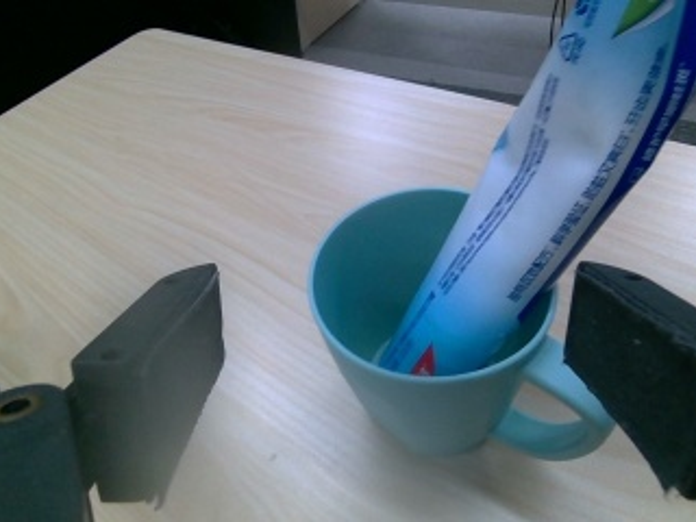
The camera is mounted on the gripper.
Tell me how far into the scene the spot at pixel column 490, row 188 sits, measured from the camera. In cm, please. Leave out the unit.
16.1
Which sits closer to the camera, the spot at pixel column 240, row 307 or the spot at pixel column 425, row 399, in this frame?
spot at pixel column 425, row 399
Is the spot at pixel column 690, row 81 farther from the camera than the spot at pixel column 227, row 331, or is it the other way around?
spot at pixel column 227, row 331
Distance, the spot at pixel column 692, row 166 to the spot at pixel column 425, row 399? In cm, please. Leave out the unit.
28.0
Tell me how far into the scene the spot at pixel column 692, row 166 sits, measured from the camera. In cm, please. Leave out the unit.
31.0
